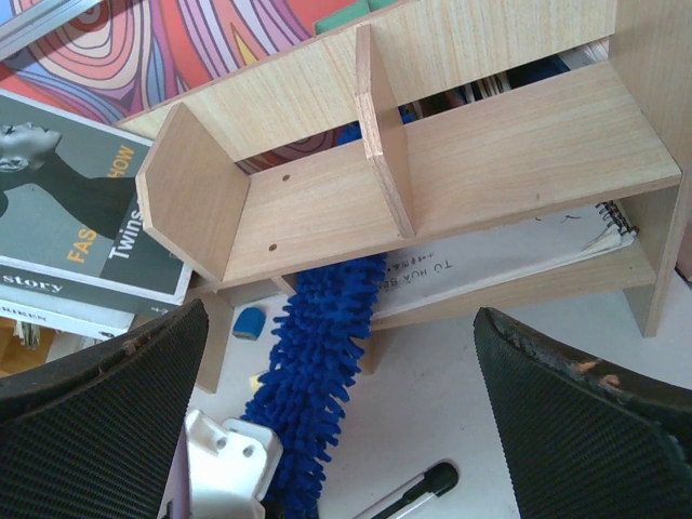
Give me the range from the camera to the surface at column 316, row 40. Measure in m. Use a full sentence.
The surface at column 316, row 40 is at a depth of 0.352 meters.

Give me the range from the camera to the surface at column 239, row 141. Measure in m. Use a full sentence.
The surface at column 239, row 141 is at a depth of 0.438 meters.

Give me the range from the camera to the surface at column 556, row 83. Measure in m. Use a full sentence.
The surface at column 556, row 83 is at a depth of 0.370 meters.

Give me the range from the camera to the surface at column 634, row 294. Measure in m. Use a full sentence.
The surface at column 634, row 294 is at a depth of 0.453 meters.

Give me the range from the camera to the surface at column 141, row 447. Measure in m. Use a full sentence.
The surface at column 141, row 447 is at a depth of 0.102 meters.

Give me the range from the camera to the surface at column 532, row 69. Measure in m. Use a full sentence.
The surface at column 532, row 69 is at a depth of 0.438 meters.

